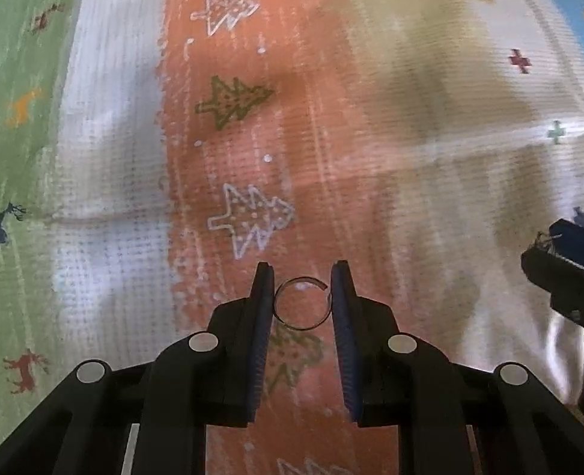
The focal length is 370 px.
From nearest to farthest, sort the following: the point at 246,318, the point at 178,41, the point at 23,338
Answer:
the point at 246,318, the point at 23,338, the point at 178,41

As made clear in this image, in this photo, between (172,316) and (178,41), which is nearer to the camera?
(172,316)

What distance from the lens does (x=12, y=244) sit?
0.165 metres

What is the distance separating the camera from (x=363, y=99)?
19.1 centimetres

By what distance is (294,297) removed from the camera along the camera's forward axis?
17.3cm

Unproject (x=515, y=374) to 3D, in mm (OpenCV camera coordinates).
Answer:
(49, 33, 68)

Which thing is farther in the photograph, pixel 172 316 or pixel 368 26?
pixel 368 26

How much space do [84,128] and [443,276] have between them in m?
0.212

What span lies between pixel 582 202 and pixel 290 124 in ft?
0.621

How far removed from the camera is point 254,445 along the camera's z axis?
0.504 ft

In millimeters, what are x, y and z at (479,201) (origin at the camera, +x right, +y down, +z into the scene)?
(102, -17, 182)

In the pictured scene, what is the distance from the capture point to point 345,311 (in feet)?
0.319

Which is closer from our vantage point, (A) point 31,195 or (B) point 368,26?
(A) point 31,195

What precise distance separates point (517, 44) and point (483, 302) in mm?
181

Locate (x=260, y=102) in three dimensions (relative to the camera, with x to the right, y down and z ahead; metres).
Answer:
(-0.017, -0.073, 0.190)

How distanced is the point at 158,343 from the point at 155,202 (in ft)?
0.229

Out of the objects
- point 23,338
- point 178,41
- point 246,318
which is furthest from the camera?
point 178,41

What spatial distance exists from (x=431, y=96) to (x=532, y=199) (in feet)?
0.280

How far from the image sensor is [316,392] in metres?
0.163

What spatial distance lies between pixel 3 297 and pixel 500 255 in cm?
27.5

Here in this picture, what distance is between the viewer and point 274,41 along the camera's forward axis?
0.652 ft

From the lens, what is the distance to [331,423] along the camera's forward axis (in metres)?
0.160

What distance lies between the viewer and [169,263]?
172 millimetres
